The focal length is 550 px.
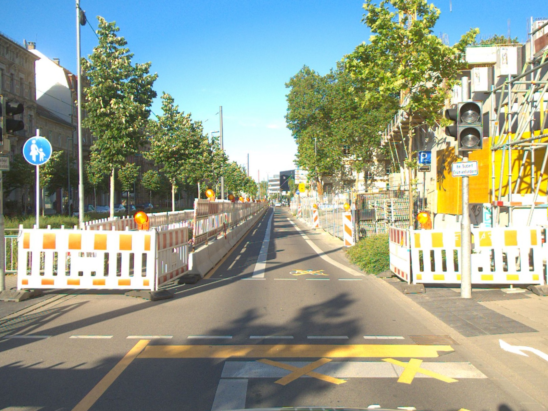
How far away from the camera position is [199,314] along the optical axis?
7.85 m

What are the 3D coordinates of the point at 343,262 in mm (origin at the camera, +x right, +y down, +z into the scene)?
(1885, 1478, 14871)

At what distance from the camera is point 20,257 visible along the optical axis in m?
11.6

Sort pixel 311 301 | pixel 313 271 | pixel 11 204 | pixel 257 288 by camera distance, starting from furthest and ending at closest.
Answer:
pixel 11 204
pixel 313 271
pixel 257 288
pixel 311 301

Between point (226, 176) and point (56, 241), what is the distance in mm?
47072

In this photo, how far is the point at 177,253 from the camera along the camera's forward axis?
10.4m

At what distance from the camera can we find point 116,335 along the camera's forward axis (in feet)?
21.6

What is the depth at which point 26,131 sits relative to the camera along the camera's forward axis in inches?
2621

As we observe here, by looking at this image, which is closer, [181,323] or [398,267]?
[181,323]

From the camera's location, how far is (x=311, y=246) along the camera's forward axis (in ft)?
67.6

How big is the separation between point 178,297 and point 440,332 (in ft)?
14.6

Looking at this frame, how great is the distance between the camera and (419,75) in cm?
1334

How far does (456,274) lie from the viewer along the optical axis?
9.60m

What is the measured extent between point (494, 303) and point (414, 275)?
10.9ft

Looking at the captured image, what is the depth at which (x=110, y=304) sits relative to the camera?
8621 millimetres

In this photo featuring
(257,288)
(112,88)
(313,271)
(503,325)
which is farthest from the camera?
(112,88)

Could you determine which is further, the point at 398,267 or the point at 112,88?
the point at 112,88

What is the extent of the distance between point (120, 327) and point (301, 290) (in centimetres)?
392

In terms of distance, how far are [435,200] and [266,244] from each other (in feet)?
21.9

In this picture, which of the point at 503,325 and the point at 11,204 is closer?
the point at 503,325

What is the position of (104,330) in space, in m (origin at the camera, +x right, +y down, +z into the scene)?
(-2.06, 1.45, 6.81)

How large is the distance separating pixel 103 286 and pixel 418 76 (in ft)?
28.5

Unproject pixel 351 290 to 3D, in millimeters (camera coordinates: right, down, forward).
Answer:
(1406, 1462, 9970)
